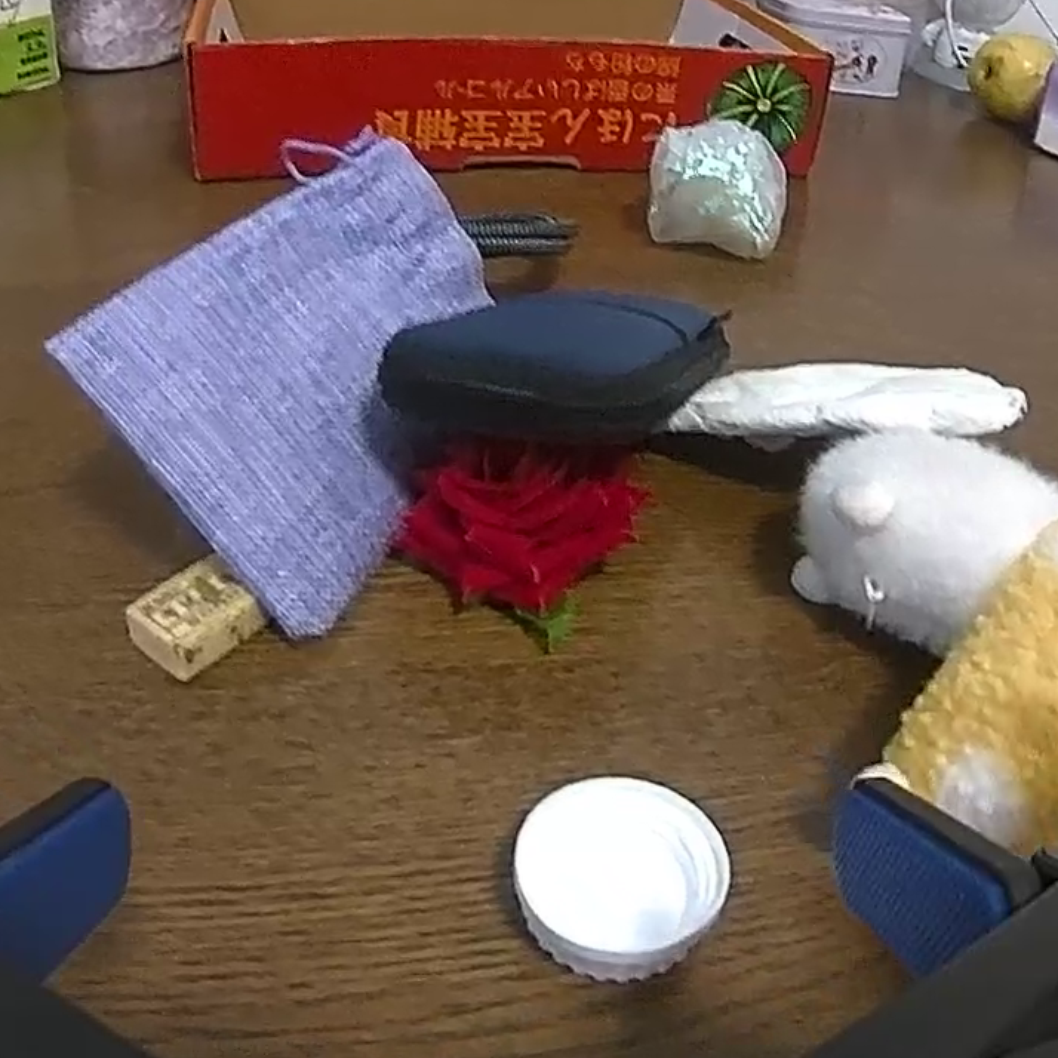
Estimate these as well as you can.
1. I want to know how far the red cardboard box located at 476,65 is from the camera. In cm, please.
Approximately 49.6 cm
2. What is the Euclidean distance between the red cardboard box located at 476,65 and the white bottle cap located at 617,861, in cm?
Approximately 40.6 cm
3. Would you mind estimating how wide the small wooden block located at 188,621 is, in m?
Approximately 0.029 m
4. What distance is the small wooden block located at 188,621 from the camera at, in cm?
Approximately 25.5 cm
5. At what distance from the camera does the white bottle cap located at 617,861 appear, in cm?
Approximately 20.3 cm
